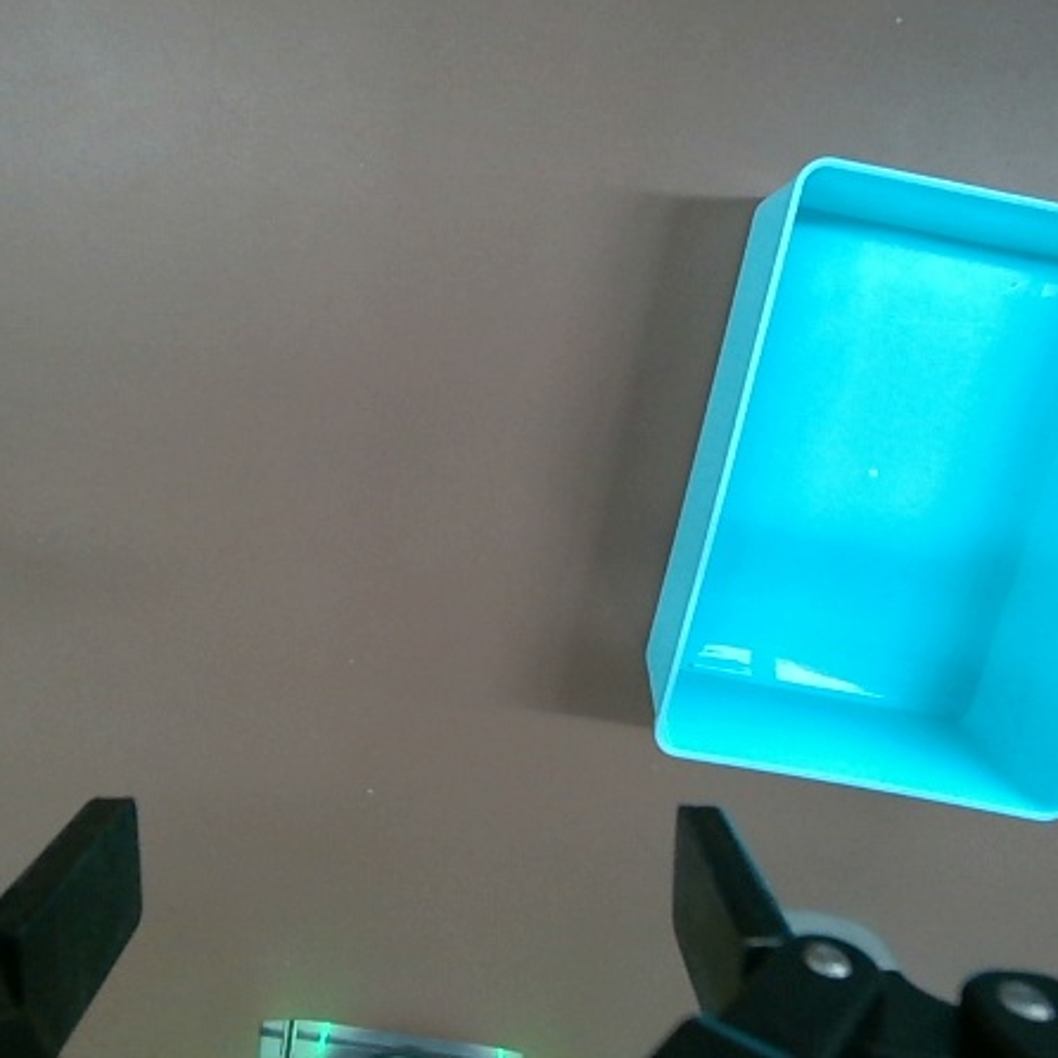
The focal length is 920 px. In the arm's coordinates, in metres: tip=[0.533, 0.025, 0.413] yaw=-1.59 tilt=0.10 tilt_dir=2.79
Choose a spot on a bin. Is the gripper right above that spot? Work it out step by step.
Bin: at (719, 492)
Where the gripper would land: (471, 450)
Gap right in the picture ≈ 0.131 m
Gap up in the picture ≈ -0.007 m
Picture right, in the arm's axes = (cos(yaw), sin(yaw)) = (cos(-1.59), sin(-1.59)) = (-0.019, -1.000)
Picture up, in the arm's axes = (-sin(yaw), cos(yaw)) = (1.000, -0.019)
Move = gap right × picture right + gap up × picture up = 0.131 × (-0.019, -1.000) + (-0.007) × (1.000, -0.019) = (-0.009, -0.131) m
New position = tip + move = (0.533, 0.025) + (-0.009, -0.131) = (0.524, -0.106) m
Distance to move = √((-0.009)² + (-0.131)²) = 0.131 m
Lined up (within 0.02 m)? 0.131 ≥ 0.02, so no
